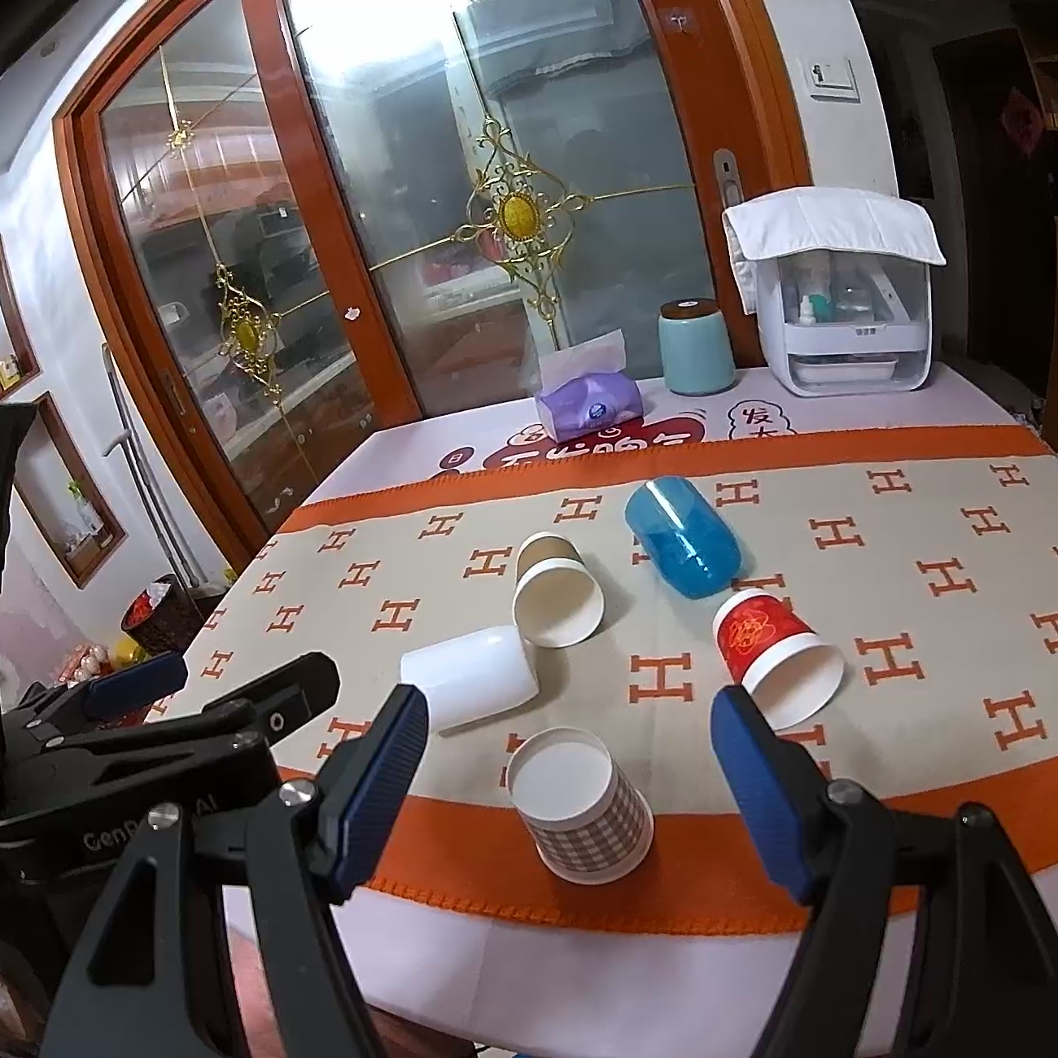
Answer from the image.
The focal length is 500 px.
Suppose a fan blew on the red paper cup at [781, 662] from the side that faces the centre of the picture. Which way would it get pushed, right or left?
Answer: right
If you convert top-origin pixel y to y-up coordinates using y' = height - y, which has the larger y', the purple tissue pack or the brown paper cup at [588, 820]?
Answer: the purple tissue pack
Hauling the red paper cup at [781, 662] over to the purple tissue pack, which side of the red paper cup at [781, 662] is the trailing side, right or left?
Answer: right
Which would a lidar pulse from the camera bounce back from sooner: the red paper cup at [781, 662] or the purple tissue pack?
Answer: the red paper cup
